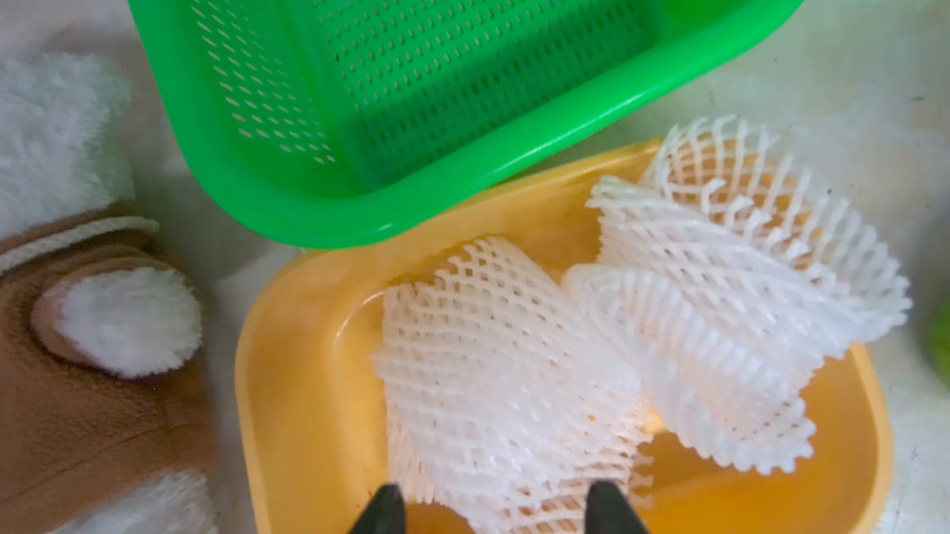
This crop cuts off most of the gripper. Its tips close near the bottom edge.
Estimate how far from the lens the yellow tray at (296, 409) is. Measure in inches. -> 8.7 inches
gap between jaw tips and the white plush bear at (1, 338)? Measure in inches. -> 8.1 inches
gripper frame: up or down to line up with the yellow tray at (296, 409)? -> down
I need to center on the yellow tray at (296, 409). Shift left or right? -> left
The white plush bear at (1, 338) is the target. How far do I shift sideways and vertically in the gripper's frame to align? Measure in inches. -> left by 7.4 inches, down by 0.9 inches
